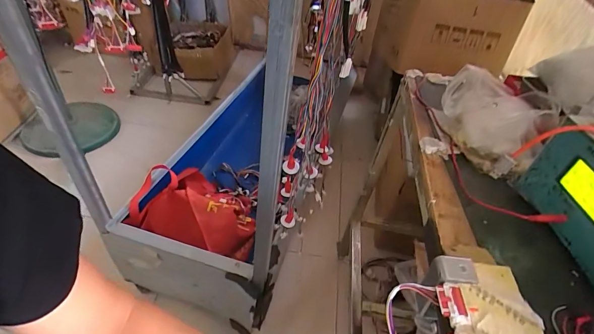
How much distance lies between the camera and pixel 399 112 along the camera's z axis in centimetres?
79.8

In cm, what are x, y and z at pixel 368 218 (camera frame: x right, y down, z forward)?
(24.7, 17.8, 112.3)

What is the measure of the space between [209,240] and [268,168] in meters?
0.593

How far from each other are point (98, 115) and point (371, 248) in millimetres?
1434

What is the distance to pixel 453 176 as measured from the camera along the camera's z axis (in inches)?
20.69

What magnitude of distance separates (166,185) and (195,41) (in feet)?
4.390

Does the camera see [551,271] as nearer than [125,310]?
No

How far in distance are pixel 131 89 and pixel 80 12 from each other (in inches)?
54.13

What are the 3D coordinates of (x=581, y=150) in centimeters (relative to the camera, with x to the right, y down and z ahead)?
(34.7, -2.0, 39.8)

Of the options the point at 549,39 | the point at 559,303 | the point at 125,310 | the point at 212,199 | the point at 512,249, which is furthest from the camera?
the point at 549,39

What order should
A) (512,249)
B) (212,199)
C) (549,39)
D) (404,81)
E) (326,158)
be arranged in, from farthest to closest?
(549,39)
(212,199)
(326,158)
(404,81)
(512,249)

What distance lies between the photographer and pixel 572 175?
410 millimetres

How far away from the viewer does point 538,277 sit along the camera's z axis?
392 millimetres

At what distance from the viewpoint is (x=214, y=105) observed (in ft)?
5.923

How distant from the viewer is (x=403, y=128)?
848 mm

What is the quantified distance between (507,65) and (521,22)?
6.24 inches

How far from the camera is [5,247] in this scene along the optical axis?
0.635 ft

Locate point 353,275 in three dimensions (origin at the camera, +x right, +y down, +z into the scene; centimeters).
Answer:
(17.2, 33.0, 99.2)

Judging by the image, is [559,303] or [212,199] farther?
[212,199]

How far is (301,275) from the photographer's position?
123.0 centimetres

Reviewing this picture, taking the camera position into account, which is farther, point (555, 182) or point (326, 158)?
point (326, 158)

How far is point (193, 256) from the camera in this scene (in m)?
0.816

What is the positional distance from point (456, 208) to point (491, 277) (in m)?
0.116
